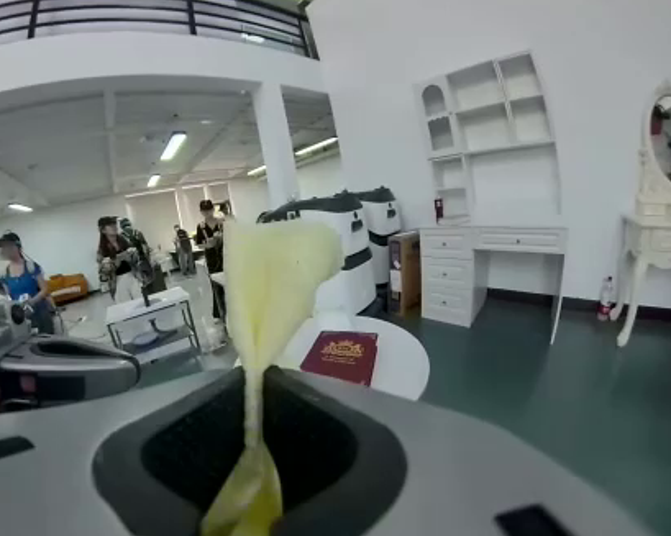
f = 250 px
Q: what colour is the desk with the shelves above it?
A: white
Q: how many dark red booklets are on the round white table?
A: just one
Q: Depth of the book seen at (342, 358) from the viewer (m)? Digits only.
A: 0.58
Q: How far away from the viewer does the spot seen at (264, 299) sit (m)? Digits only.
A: 0.11
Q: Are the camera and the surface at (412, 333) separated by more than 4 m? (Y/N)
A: N
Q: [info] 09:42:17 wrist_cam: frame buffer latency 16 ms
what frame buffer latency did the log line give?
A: the log gave a frame buffer latency of 16 ms.
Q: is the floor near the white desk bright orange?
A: no, the floor there is dark green.
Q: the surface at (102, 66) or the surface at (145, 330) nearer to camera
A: surface at (102, 66)
